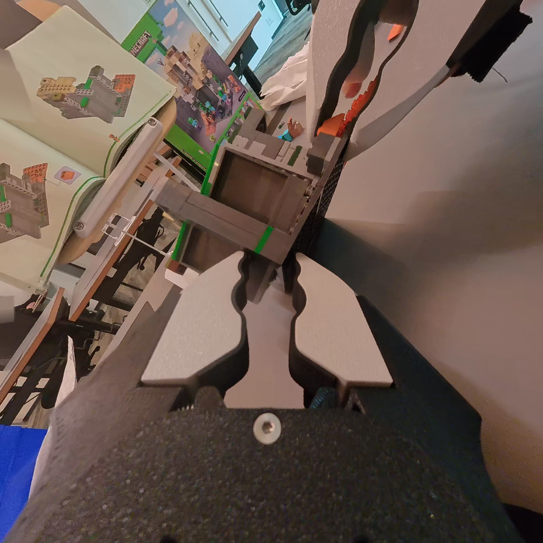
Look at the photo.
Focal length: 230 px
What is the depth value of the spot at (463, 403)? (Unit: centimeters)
The spot at (463, 403) sits about 12 centimetres away.

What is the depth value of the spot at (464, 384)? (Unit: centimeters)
The spot at (464, 384) sits about 12 centimetres away.

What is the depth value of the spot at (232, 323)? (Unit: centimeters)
The spot at (232, 323) sits about 8 centimetres away.

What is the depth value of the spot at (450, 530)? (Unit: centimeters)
The spot at (450, 530) sits about 4 centimetres away.

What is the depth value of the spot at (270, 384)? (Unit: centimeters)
The spot at (270, 384) sits about 20 centimetres away.

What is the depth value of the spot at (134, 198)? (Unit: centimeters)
The spot at (134, 198) sits about 182 centimetres away.

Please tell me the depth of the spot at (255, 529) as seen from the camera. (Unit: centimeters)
4 centimetres from the camera.

